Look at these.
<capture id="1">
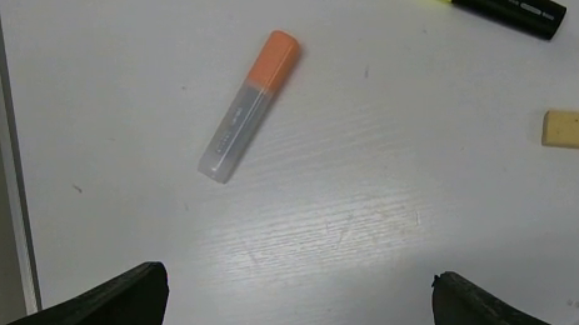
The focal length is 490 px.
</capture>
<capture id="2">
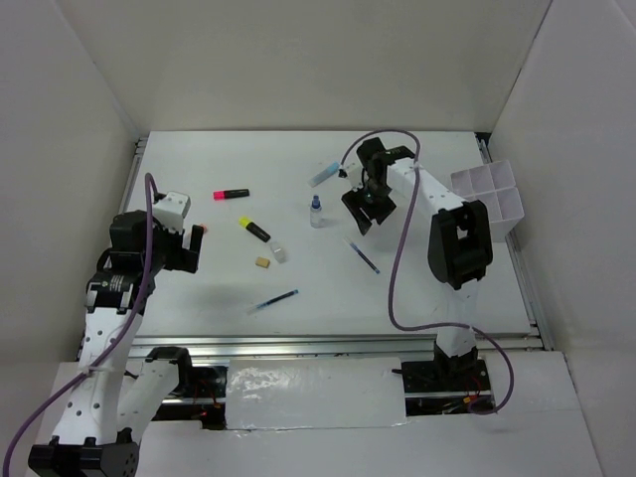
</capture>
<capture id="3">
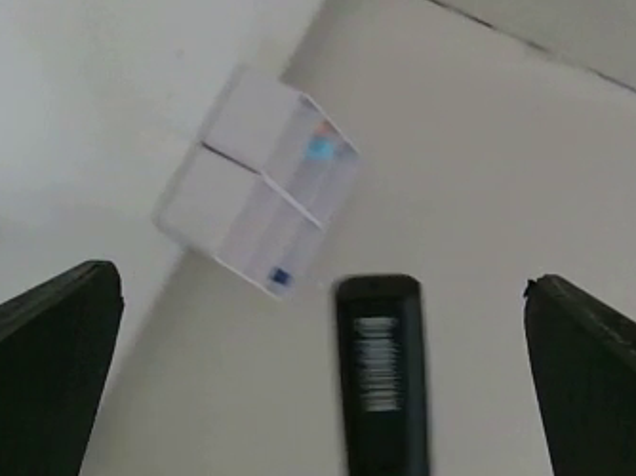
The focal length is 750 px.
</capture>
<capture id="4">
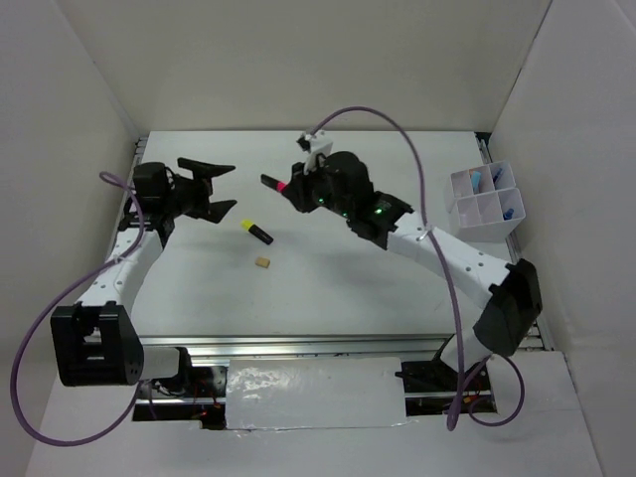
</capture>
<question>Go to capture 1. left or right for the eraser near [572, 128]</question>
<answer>Aligning the TCP with the eraser near [572, 128] requires a shift to the right.</answer>
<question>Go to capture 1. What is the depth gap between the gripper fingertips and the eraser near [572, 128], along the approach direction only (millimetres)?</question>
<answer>For the fingertips to be even with the eraser near [572, 128], the arm must advance 169 mm.</answer>
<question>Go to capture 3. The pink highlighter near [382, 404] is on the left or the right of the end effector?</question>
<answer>To reach the pink highlighter near [382, 404], the hand has to go right.</answer>
